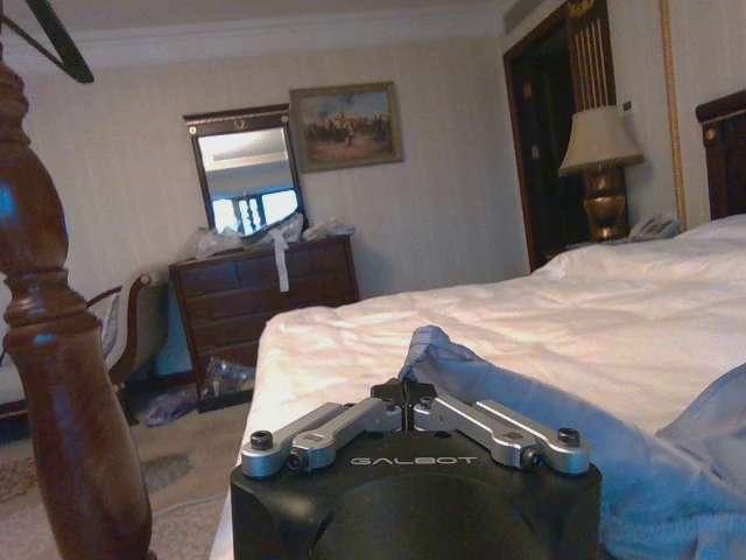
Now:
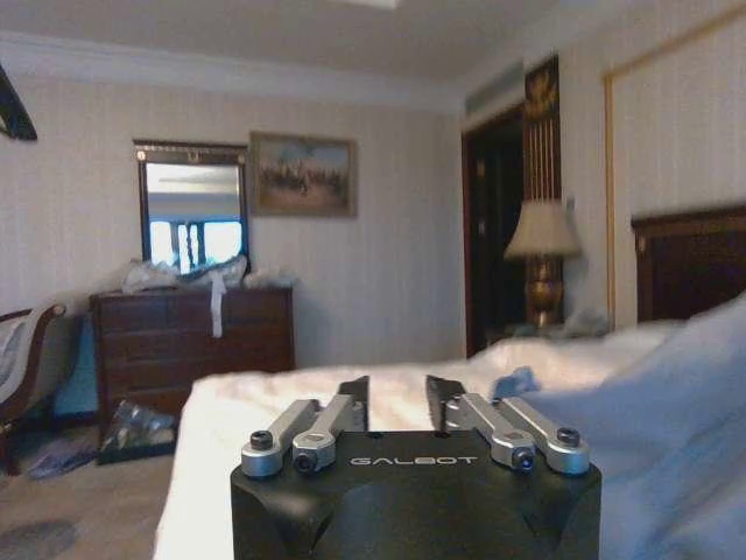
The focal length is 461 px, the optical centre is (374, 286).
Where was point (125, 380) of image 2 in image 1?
[211, 338]
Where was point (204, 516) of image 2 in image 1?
[279, 395]
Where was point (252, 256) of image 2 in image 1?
[308, 212]
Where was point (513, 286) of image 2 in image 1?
[575, 208]
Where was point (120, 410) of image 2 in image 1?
[211, 365]
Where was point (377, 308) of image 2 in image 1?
[435, 248]
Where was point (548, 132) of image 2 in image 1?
[596, 32]
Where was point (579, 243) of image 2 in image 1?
[640, 147]
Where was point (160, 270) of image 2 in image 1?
[226, 235]
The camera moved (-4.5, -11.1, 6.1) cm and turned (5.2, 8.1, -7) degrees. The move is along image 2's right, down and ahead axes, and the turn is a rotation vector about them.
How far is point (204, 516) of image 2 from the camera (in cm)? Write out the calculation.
Same point in image 1: (279, 395)
Lens distortion: small
With the camera's turn undone = (279, 395) rotated by (-5.2, -8.1, 7) degrees = (189, 428)
Shift in y = 428 − 516 = -88 px
Pixels from centre = 428 − 286 = 142 px
Depth = (focal length × move down − pixels from centre × move ahead) ÷ shift = (461 × (-11.1) − 142 × 6.1) ÷ (-88) = (-5117.1 − 866.2) ÷ (-88) = -5983.3 ÷ (-88) = 68.0 cm
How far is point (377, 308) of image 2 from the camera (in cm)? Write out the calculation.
Same point in image 1: (435, 248)
Lens distortion: small
With the camera's turn undone = (435, 248) rotated by (-5.2, -8.1, 7) degrees = (371, 294)
Shift in y = 294 − 308 = -14 px
Pixels from centre = 294 − 286 = 8 px
Depth = (focal length × move down − pixels from centre × move ahead) ÷ shift = (461 × (-11.1) − 8 × 6.1) ÷ (-14) = (-5117.1 − 48.8) ÷ (-14) = -5165.9 ÷ (-14) = 369.0 cm
